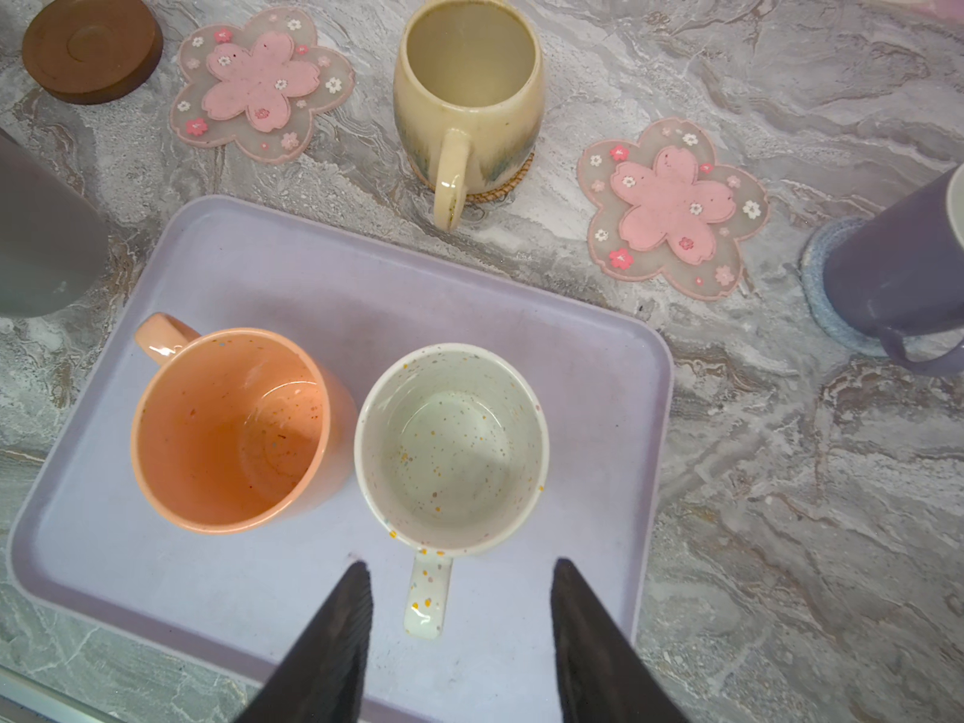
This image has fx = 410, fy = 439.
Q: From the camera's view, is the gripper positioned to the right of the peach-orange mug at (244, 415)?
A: Yep.
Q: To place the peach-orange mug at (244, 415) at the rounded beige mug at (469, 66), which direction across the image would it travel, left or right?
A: right
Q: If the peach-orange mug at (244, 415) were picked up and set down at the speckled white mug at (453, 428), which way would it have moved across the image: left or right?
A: right
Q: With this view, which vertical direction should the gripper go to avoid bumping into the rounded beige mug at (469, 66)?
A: down
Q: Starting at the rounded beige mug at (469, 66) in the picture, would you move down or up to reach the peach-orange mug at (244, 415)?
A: down
